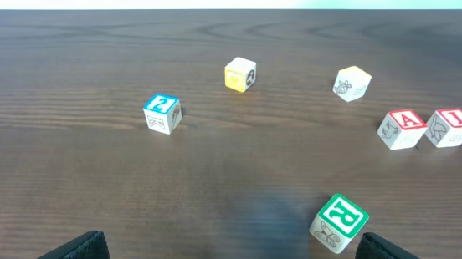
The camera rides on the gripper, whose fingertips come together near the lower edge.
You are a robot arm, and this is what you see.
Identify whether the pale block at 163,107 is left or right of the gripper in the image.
Pretty sure it's left.
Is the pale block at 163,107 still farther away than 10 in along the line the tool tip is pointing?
no
